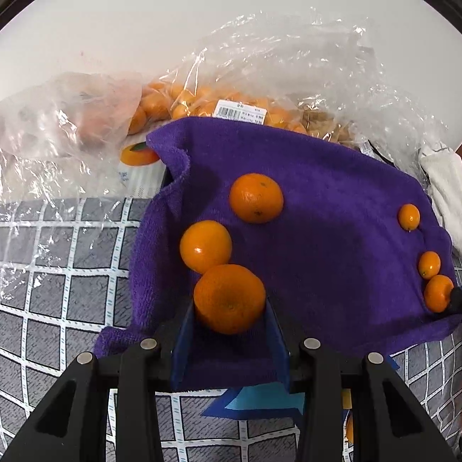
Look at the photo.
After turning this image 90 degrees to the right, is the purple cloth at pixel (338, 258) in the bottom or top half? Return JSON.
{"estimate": "bottom"}
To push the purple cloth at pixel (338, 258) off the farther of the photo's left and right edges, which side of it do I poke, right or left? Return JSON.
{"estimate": "right"}
